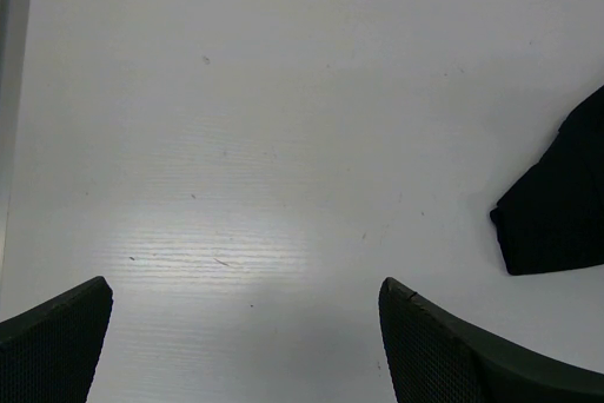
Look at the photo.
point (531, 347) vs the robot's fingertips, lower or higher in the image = lower
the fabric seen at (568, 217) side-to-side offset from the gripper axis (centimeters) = right 25
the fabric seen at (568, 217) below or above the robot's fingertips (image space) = above
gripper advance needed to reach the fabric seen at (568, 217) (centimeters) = 16
